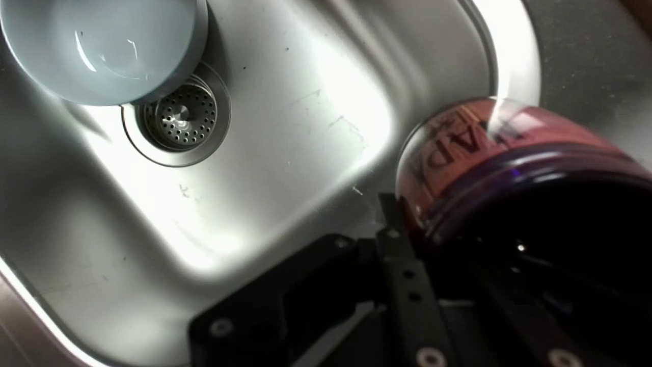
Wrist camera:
### Let me know the depth of the point at column 194, row 141. (in m) Number only.
0.402

### At what distance from the camera does the point at column 225, row 285 appear in m? Number only.
0.399

### Tell me whether the point at column 98, row 187 is closer to the camera than the point at column 53, row 300. (yes/no)
no

### Please report the distance between the lens and the point at column 225, row 34. (in m) Number only.
0.394

### the point at column 200, row 190 further than 0.8 metres from cam
(yes/no)
no

### Find out if the point at column 140, row 139 is farther than 0.8 metres from the camera
(yes/no)
no

